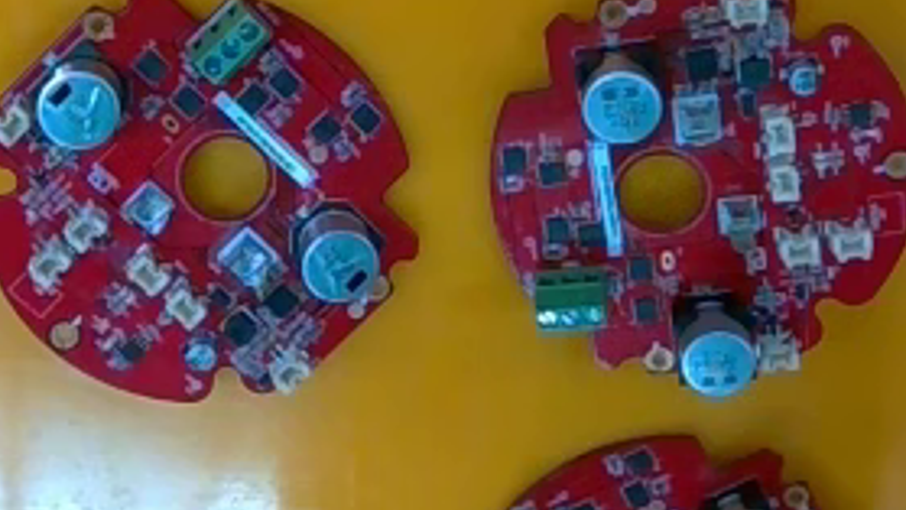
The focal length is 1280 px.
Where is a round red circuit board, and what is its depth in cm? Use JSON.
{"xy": [803, 177], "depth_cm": 27.3}
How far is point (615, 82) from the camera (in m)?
0.254
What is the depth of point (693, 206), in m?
0.284
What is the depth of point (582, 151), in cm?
27.9
